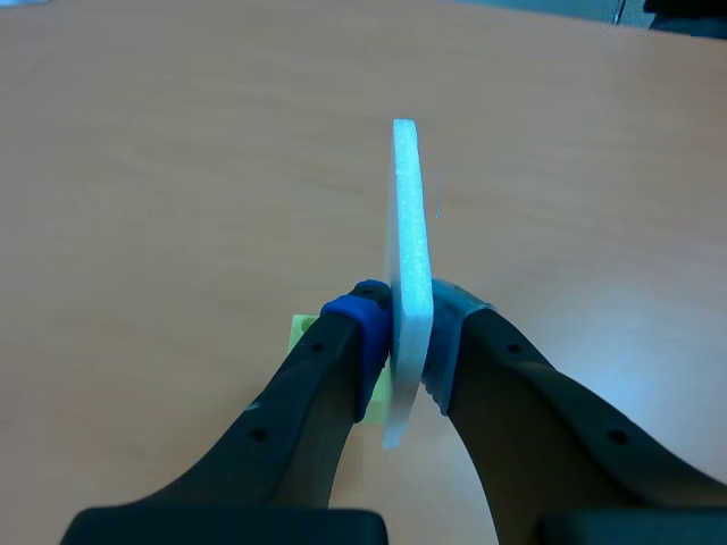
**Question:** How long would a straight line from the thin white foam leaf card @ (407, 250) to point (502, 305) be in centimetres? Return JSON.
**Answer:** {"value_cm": 12.3}

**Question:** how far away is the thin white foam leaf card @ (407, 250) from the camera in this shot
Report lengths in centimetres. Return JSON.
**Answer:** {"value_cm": 9.9}

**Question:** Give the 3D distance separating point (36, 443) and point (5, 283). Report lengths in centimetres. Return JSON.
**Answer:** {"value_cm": 8.0}

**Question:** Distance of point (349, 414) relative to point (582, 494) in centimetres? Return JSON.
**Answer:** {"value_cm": 5.2}

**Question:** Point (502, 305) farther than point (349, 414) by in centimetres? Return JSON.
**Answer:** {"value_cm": 10.6}

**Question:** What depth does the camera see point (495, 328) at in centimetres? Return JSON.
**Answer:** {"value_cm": 9.4}

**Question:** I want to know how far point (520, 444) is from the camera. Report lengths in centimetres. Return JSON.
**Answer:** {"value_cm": 8.0}

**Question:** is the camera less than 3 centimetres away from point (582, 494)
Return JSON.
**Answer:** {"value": false}

